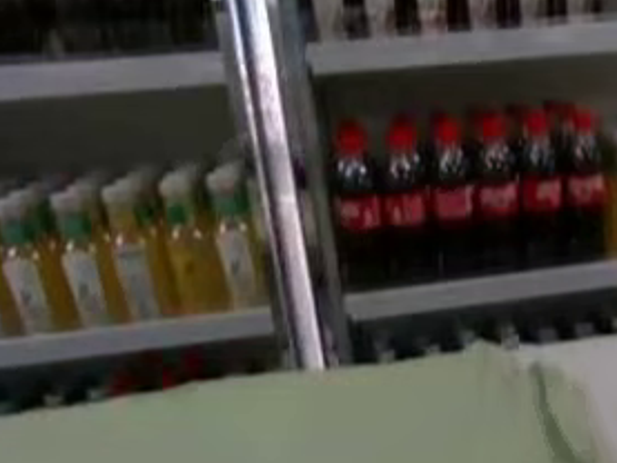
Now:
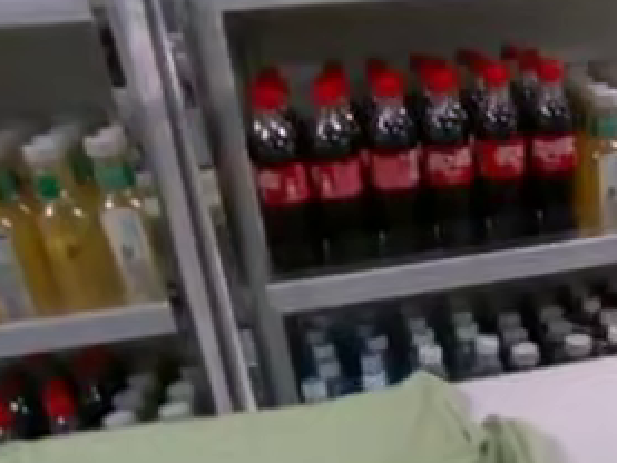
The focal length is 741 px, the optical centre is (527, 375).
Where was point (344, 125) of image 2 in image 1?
[412, 165]
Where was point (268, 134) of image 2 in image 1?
[351, 172]
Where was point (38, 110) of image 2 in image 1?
[165, 155]
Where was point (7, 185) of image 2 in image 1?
[143, 213]
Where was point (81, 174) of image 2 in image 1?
[202, 204]
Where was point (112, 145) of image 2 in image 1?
[227, 180]
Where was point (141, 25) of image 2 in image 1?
[263, 88]
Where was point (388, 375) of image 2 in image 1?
hidden
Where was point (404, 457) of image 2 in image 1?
[464, 389]
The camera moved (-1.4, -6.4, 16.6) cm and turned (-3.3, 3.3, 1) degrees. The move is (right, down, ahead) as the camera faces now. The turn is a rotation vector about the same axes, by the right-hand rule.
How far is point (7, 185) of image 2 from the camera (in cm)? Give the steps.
In image 1: (143, 213)
Lens distortion: too large to triangulate
Depth by eye ≈ 86.4 cm
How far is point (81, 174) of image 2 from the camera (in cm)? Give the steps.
In image 1: (202, 204)
Lens distortion: small
Without the rotation = (202, 204) rotated by (3.3, -3.3, -1) degrees = (141, 159)
Parallax in x = 141 − 81 = 60 px
Pixels from centre = 141 − 527 = -386 px
Depth = (focal length × move right − pixels from centre × move ahead) / parallax = (741 × (-1.4) − (-386) × 16.6) / 60 = (-1037.4 − (-6407.6)) / 60 = 5370.2 / 60 = 89.5 cm
